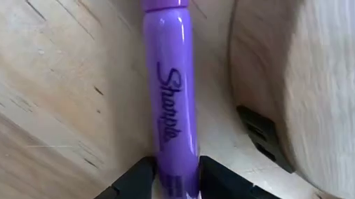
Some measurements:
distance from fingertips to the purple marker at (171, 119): 38 millimeters
